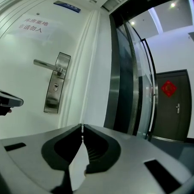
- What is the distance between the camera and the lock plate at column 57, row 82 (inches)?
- About 10.6 inches
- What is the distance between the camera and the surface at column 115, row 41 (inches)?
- About 19.0 inches
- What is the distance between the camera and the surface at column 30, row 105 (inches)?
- About 7.7 inches
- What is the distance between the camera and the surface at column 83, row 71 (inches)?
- About 12.7 inches
